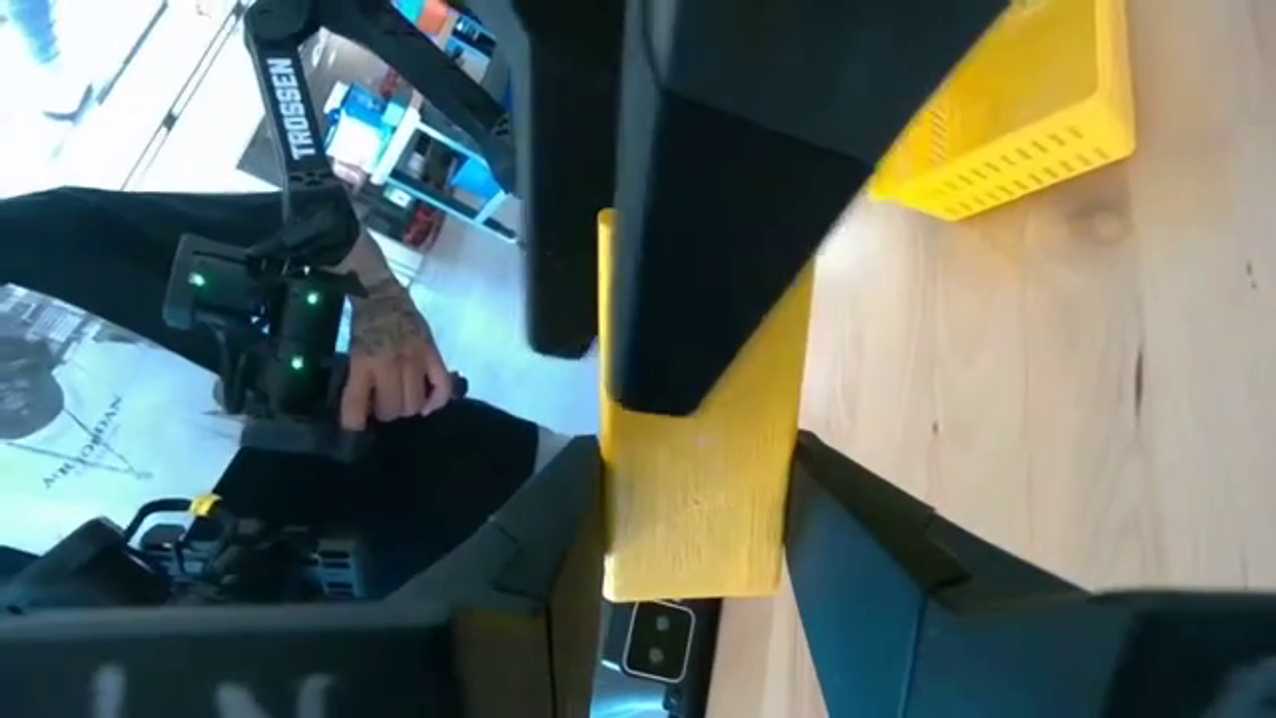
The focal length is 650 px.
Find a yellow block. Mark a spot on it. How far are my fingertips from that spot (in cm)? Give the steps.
Where the fingertips would meet: pixel (697, 466), depth ~ 10.9 cm
Yellow block: pixel (698, 467), depth ~ 9.5 cm
Forward = object depth - fingertip depth = 9.5 - 10.9 = -1.4 cm
Right of the fingertips ~ -0.1 cm
Down from the fingertips ~ -0.2 cm
Straight-line distance = sqrt(forward**2 + right**2 + down**2) = sqrt((-1.4)**2 + (-0.1)**2 + (-0.2)**2) = 1.4 cm
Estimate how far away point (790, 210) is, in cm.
6.4
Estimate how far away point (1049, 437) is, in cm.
27.4
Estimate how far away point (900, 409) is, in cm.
34.7
